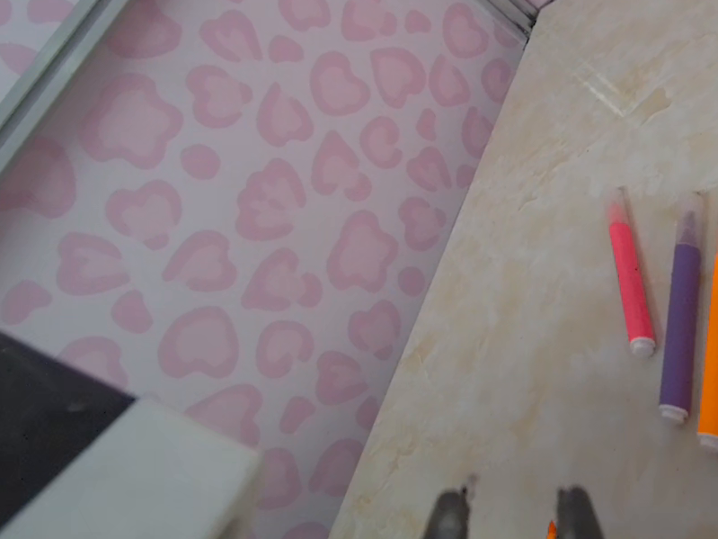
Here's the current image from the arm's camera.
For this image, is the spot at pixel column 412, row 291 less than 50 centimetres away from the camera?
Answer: No.
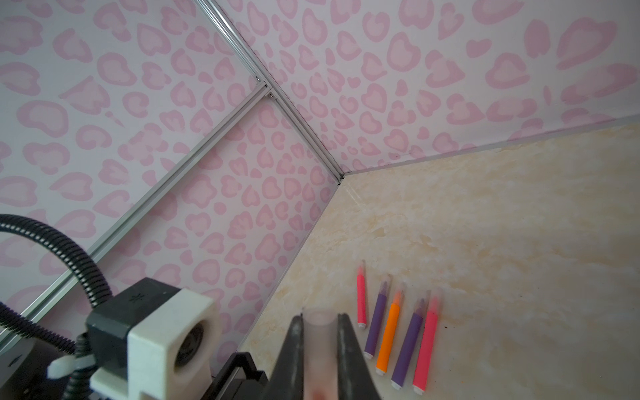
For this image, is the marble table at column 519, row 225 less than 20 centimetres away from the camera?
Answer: No.
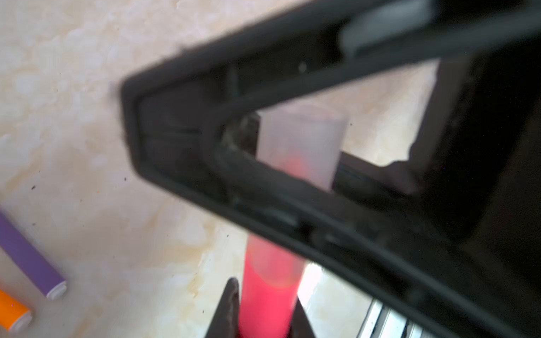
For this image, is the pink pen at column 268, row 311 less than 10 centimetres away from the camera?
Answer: Yes.
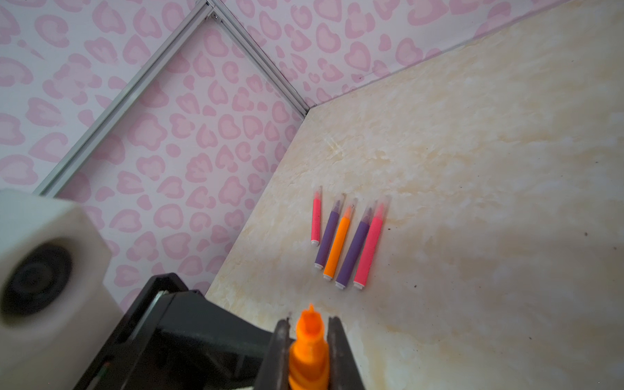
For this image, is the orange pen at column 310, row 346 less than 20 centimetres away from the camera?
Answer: Yes.
